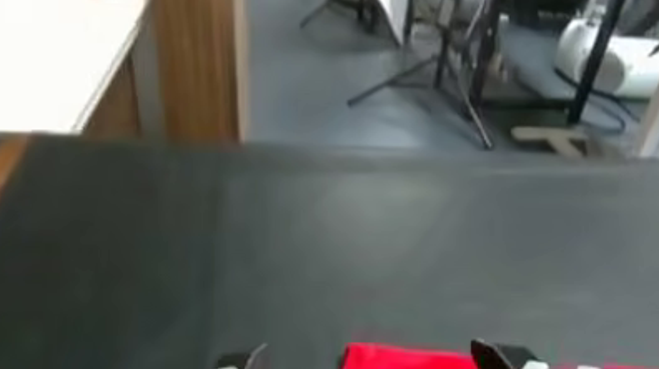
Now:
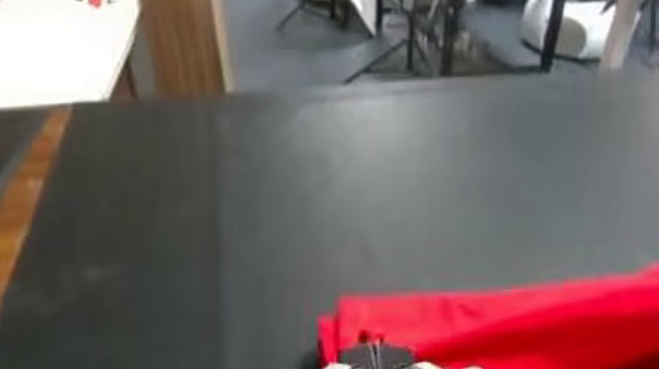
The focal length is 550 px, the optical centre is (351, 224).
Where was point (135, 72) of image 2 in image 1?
[137, 66]
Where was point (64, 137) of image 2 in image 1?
out of view
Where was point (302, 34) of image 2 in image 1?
[326, 32]
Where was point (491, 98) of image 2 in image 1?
[592, 194]
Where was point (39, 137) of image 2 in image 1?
out of view
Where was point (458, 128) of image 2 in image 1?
[554, 241]
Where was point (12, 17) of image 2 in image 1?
out of view
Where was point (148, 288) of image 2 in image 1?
out of view
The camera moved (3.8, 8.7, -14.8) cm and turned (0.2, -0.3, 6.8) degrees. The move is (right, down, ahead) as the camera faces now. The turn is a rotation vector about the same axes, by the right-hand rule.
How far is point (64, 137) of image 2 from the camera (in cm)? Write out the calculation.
Same point in image 1: out of view, so can't triangulate
Depth by eye ≈ 49.5 cm
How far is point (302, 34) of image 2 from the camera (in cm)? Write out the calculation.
Same point in image 1: (326, 32)
Lens distortion: small
With the camera's turn undone = (326, 32) rotated by (-0.2, 0.3, -6.8) degrees = (306, 38)
Shift in x = 306 − 302 = 4 px, too small to triangulate
Depth by eye ≈ 316.1 cm
